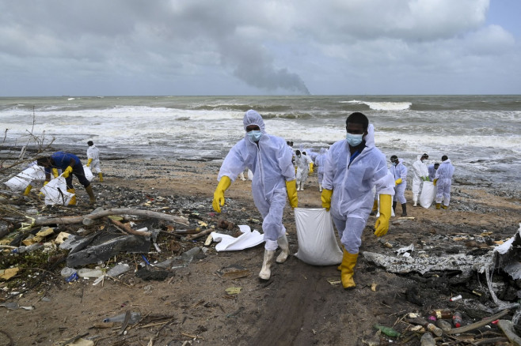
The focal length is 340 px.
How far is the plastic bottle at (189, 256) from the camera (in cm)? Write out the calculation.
Opposite edges: (182, 260), (200, 247)
Real size ≈ 27.3 cm
Size in the image = √((200 − 182)² + (260 − 247)²) = 22 px
Depth = focal length × real size ÷ size in the image = 340 × 27.3 ÷ 22 = 421.9 cm
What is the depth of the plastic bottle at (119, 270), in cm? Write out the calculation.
Opposite edges: (107, 275), (128, 264)
Real size ≈ 25.6 cm
Size in the image = √((128 − 107)² + (275 − 264)²) = 24 px
Depth = focal length × real size ÷ size in the image = 340 × 25.6 ÷ 24 = 362.7 cm
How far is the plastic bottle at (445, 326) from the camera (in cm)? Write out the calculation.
Opposite edges: (438, 319), (450, 330)
Real size ≈ 12.9 cm
Size in the image = √((450 − 438)² + (330 − 319)²) = 16 px
Depth = focal length × real size ÷ size in the image = 340 × 12.9 ÷ 16 = 274.1 cm
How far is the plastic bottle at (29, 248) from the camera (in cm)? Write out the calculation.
Opposite edges: (12, 251), (43, 245)
Real size ≈ 36.6 cm
Size in the image = √((43 − 12)² + (251 − 245)²) = 32 px
Depth = focal length × real size ÷ size in the image = 340 × 36.6 ÷ 32 = 388.9 cm
